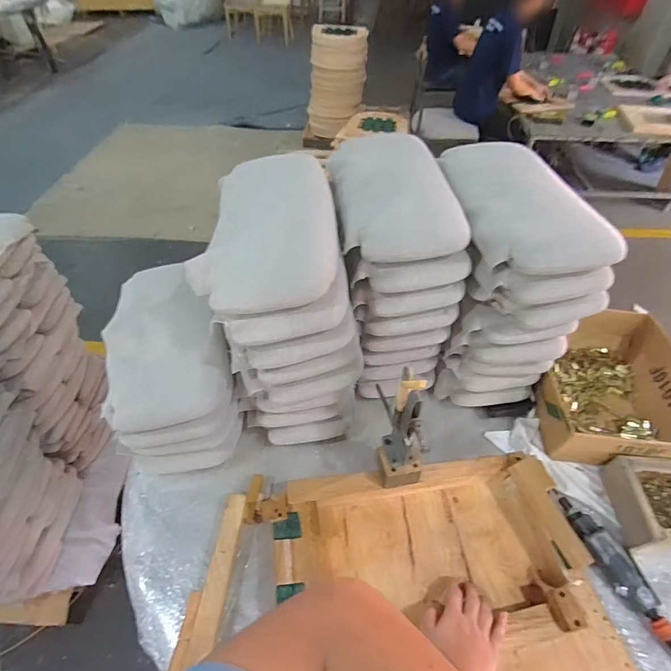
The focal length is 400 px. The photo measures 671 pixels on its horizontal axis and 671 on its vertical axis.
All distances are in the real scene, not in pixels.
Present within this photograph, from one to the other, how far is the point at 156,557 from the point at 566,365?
1032 mm

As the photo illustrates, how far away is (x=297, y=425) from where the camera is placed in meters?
0.838

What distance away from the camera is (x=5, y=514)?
1.076m

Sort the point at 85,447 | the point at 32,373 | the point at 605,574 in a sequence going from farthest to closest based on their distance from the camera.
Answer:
the point at 85,447 > the point at 32,373 > the point at 605,574

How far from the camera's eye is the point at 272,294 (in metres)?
0.616

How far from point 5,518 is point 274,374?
102.8 cm

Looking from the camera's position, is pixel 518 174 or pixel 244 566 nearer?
pixel 244 566

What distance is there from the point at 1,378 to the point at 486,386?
1.296m

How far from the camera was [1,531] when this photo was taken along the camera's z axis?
42.03 inches

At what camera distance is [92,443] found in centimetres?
152.5

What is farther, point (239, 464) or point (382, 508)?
point (239, 464)

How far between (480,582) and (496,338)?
0.444 meters

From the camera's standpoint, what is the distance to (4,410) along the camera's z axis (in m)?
1.065

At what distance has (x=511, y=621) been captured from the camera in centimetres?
61.2

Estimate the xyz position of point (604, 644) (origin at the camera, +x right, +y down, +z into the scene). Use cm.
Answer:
(42.9, 49.4, 61.6)

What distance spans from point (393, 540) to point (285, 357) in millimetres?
405

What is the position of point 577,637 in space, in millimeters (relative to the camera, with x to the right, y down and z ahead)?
(382, 479, 611)

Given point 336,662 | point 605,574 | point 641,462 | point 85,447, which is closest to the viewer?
point 336,662

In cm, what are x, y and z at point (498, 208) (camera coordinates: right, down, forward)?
(30.9, -23.8, 79.7)

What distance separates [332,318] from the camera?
636 millimetres

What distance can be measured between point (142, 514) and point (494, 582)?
0.676m

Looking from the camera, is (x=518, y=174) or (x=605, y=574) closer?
(x=605, y=574)

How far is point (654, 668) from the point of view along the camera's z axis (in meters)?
0.617
